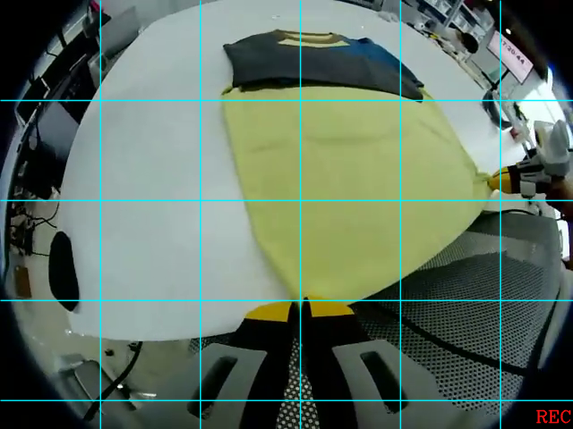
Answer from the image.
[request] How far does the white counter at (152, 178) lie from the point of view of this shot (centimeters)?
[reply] 14.7 cm
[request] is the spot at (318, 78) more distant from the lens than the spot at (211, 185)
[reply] Yes
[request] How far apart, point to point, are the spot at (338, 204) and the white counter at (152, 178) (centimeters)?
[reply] 17.6 cm
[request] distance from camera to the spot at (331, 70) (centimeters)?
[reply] 20.6 cm
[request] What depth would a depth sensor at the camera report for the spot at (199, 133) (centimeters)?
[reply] 16.4 cm
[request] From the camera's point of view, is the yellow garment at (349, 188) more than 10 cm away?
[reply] Yes
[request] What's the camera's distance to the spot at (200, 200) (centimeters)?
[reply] 14.7 cm
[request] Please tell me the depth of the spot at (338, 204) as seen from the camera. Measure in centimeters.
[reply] 15.5 cm
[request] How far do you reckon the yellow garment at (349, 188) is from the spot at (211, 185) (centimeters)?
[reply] 12.0 cm
